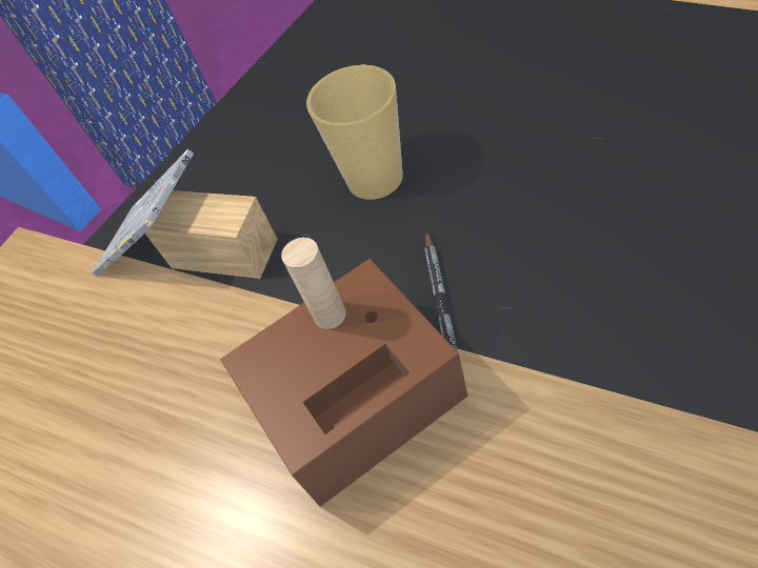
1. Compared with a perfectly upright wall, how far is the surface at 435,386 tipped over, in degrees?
0°
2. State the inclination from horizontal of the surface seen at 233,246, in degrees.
90°
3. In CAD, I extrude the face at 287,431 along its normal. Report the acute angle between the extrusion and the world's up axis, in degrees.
0°
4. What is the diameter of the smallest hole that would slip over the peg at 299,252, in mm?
21mm
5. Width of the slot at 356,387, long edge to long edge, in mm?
26mm
